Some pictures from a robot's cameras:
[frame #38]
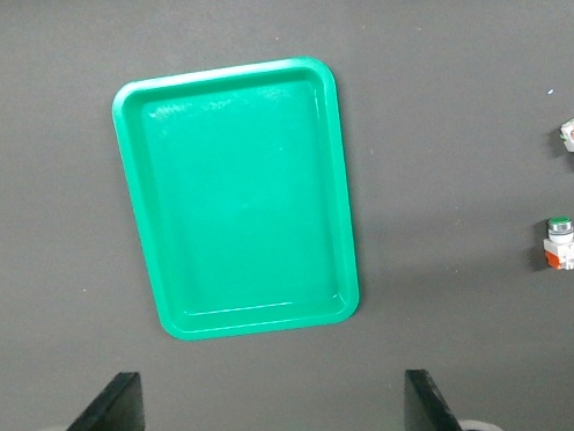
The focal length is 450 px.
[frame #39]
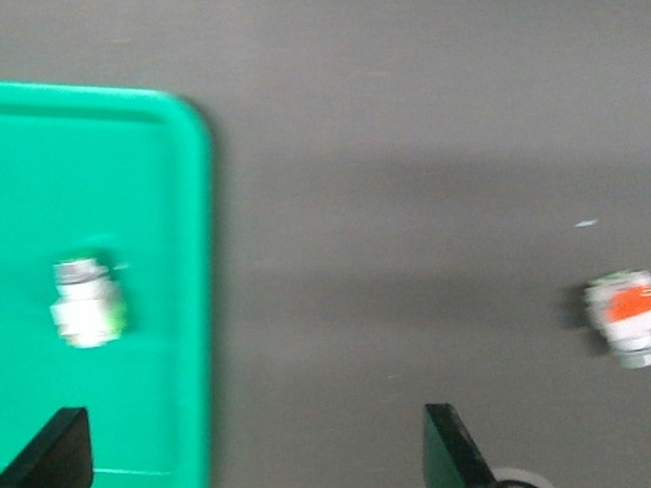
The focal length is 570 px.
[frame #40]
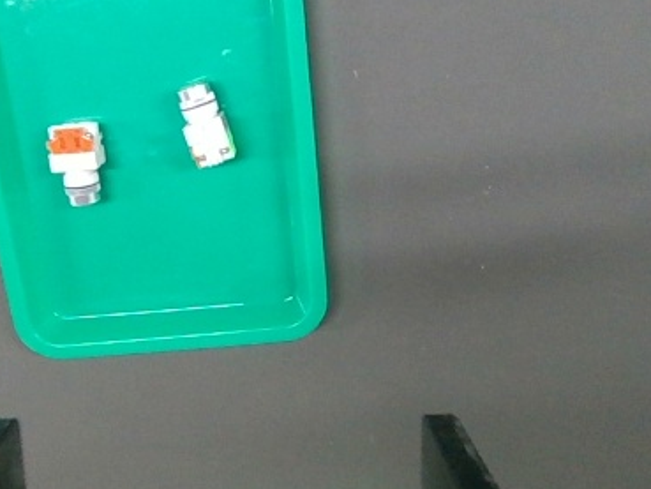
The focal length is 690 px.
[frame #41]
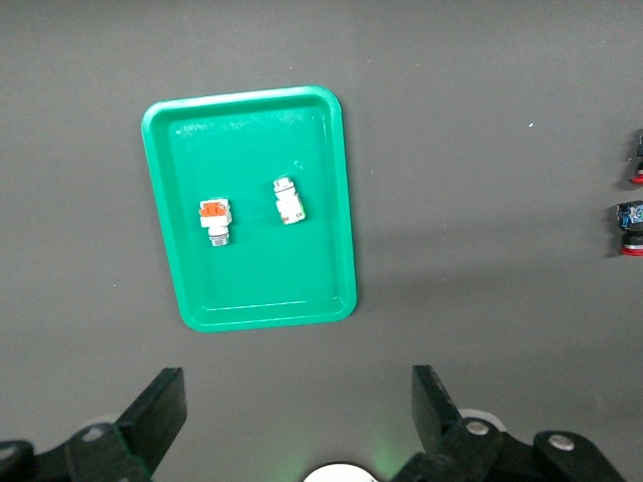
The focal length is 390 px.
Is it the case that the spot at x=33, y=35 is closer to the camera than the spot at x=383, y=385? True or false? True
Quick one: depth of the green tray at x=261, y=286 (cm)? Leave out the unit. 59.5
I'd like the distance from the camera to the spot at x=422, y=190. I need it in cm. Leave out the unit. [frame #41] 55.8
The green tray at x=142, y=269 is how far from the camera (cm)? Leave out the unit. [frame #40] 57.6
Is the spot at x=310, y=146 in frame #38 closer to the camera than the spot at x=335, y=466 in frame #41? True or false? True
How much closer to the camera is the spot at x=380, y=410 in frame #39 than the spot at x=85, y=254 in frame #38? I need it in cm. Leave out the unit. 15.5
